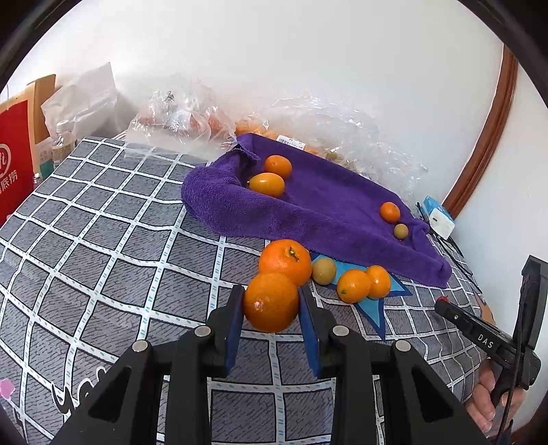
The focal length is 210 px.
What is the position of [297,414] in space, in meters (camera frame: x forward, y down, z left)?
(0.093, 0.107, -0.016)

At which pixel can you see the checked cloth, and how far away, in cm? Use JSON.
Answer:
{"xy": [102, 246], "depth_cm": 13.0}

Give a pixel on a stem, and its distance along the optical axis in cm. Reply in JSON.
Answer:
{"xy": [292, 252], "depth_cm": 15.4}

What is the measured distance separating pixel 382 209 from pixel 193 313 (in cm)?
34.3

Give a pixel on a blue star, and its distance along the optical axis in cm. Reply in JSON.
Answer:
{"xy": [380, 307], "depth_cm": 18.8}

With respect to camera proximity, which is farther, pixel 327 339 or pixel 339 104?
pixel 339 104

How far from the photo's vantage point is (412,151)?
0.478 m

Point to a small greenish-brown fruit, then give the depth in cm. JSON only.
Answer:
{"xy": [323, 270], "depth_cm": 17.7}

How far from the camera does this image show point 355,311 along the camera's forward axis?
17.3 cm

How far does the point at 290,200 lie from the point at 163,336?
21.3 centimetres

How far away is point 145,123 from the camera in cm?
24.1

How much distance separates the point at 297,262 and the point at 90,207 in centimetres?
20.1

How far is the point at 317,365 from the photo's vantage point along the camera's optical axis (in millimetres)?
66

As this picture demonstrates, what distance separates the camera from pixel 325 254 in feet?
0.701

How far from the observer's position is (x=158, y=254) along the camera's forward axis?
147mm

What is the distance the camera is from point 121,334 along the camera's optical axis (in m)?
0.094

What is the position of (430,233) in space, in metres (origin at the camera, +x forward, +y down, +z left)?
(0.423, -0.010, -0.405)

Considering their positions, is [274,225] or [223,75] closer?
[274,225]

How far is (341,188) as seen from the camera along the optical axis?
1.208 feet

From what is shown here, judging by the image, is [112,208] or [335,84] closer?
[112,208]

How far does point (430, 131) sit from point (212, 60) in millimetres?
623
